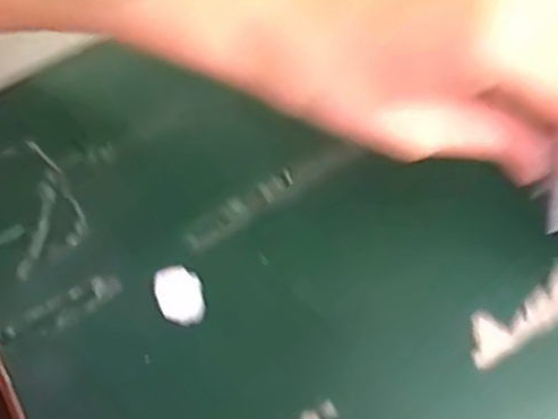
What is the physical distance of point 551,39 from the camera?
20.1 cm

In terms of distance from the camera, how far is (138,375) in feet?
1.096

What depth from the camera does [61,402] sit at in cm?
31.9

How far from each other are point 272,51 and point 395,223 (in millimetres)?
159

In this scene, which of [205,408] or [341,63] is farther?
[205,408]

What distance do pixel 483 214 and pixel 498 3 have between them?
174 mm

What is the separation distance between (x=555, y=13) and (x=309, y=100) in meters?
0.068

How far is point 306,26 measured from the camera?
209 millimetres

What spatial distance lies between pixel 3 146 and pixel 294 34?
0.173 metres

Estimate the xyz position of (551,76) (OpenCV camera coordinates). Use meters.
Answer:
(0.073, -0.035, 0.206)

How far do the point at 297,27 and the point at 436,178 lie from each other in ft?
0.521

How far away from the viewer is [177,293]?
310 mm

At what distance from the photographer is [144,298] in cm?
31.9

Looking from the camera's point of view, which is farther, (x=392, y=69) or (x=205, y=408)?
(x=205, y=408)

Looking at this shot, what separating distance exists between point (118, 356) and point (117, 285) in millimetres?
33

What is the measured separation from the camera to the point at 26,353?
306mm

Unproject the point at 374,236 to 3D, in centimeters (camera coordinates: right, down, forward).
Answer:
(4.3, 1.2, 35.3)

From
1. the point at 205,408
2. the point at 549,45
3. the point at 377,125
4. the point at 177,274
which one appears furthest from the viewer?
the point at 205,408

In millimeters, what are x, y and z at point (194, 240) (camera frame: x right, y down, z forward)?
(-34, 13, 317)

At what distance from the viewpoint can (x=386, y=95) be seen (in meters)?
0.212

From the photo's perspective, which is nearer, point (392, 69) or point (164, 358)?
point (392, 69)

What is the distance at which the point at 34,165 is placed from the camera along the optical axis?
0.331 m

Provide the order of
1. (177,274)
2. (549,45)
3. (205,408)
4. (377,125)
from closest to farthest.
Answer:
1. (549,45)
2. (377,125)
3. (177,274)
4. (205,408)
